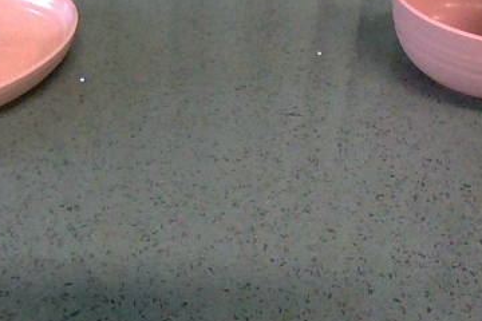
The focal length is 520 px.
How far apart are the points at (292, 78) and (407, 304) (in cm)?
17.4
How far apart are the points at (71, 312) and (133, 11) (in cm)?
28.1
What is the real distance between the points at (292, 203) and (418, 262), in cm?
6.1
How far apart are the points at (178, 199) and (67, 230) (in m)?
0.06
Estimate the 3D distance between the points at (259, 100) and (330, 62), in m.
0.07
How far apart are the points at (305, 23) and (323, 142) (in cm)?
15.1
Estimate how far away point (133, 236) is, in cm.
24.3
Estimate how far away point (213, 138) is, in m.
0.30
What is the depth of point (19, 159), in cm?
28.7
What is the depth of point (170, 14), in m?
0.44
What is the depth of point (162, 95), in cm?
33.8
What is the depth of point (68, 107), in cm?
32.8
